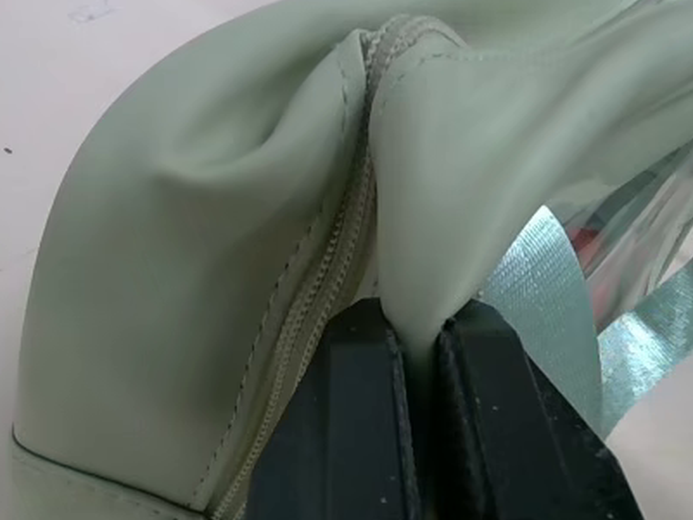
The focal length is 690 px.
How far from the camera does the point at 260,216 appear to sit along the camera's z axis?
9.9 cm

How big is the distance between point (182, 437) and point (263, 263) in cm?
3.4

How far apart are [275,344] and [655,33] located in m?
0.092

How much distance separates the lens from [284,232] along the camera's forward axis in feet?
0.329

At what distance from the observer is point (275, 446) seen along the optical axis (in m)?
0.066

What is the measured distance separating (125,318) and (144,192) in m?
0.021

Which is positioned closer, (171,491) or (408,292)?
(408,292)

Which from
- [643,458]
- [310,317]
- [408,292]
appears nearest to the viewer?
[408,292]

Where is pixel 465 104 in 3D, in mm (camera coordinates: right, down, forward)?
(17, -22, 95)

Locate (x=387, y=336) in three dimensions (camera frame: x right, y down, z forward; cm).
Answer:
(0.5, 0.9, 7.9)

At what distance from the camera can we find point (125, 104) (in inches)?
4.15

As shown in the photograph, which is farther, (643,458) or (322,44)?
(643,458)

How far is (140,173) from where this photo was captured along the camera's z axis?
9.8 cm

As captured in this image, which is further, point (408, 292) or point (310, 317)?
point (310, 317)

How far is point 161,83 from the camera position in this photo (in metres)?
0.106

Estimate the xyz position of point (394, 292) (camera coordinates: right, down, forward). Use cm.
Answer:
(0.6, 0.4, 8.5)

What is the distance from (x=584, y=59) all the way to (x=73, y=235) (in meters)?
0.089

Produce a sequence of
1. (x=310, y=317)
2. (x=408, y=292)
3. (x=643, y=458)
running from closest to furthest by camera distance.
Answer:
(x=408, y=292), (x=310, y=317), (x=643, y=458)

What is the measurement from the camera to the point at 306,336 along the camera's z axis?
0.105 metres

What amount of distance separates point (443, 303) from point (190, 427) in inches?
2.04

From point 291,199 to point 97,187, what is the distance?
0.097 feet

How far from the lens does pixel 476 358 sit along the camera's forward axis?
0.072 meters

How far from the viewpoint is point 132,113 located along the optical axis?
10.3 cm
